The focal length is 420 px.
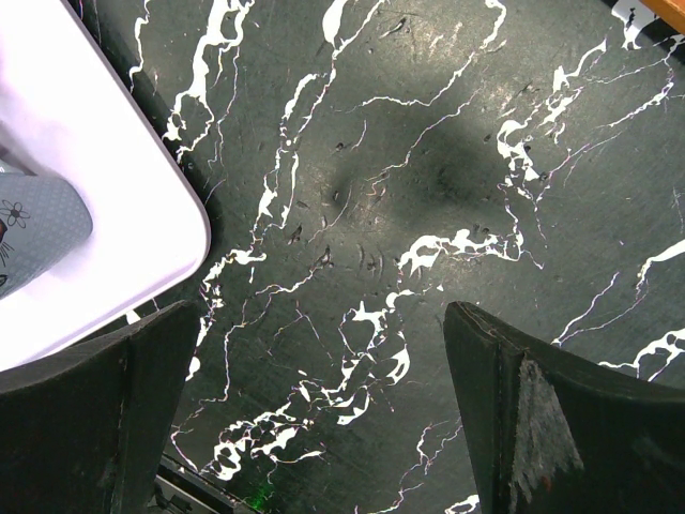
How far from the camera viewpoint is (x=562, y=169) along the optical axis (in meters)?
0.20

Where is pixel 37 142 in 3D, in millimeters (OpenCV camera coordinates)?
(-186, -72, 253)

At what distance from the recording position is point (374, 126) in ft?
0.69

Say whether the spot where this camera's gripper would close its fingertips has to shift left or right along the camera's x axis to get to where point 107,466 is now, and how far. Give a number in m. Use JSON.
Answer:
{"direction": "left", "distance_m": 0.042}

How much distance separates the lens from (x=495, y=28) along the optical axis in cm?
18.4

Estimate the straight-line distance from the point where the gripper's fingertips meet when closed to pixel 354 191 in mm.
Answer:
94

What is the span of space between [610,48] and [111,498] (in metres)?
0.23

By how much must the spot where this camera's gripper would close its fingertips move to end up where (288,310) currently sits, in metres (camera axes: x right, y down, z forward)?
(-0.026, 0.014, 0.114)

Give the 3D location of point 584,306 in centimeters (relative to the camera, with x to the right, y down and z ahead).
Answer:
(12.8, 2.4, 22.2)

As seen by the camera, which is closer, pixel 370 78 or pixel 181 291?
pixel 370 78

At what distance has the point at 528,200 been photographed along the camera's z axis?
0.683 feet

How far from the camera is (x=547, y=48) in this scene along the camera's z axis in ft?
0.60

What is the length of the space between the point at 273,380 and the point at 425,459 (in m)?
0.12

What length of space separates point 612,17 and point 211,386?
31.0 cm

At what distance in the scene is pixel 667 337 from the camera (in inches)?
8.59

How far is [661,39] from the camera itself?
17.3 cm

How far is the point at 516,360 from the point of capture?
0.09 m

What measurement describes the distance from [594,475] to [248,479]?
31.9cm

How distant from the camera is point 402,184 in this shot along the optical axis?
219mm

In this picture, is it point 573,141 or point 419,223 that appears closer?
point 573,141

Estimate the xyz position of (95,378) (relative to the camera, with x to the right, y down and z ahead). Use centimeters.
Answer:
(-5.0, 2.4, 8.4)

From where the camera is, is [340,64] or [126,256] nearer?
[340,64]

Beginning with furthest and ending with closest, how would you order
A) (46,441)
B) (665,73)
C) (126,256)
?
(126,256), (665,73), (46,441)

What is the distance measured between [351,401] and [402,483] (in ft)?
0.25

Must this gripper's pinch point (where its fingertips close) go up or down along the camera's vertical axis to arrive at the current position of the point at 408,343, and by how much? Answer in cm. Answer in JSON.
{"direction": "down", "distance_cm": 3.3}

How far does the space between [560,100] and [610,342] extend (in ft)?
0.43

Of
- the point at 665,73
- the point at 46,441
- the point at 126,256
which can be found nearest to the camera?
the point at 46,441
